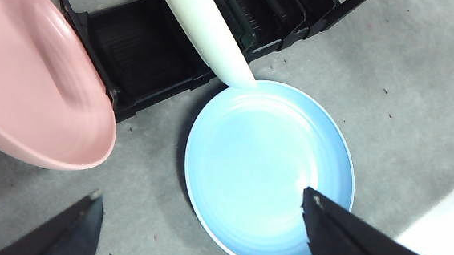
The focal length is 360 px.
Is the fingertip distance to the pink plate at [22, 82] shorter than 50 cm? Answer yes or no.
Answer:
yes
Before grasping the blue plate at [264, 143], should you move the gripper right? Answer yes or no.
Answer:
yes
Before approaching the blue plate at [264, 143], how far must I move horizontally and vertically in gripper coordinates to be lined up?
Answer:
right: 7.0 cm, down: 11.2 cm
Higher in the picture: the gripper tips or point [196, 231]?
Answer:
the gripper tips
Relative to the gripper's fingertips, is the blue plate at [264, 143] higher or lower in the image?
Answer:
higher
